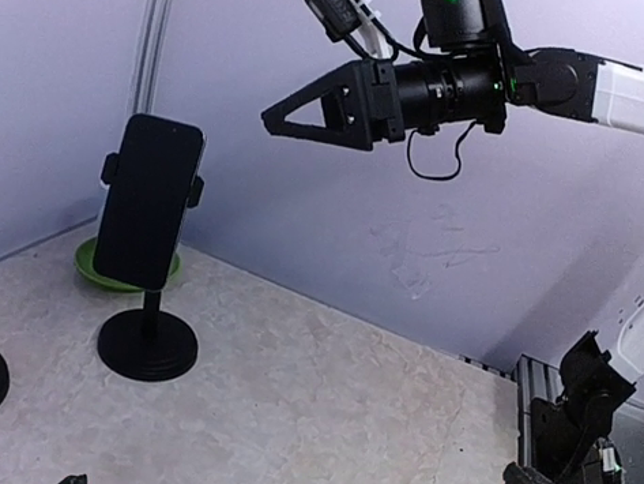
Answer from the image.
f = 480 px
Between pixel (44, 132) and pixel (29, 25), the object deeper in the scene is pixel (44, 132).
Pixel (206, 10) sits 0.700 meters from the camera.
Of the two, pixel (264, 405) and pixel (485, 205), the farther is pixel (485, 205).
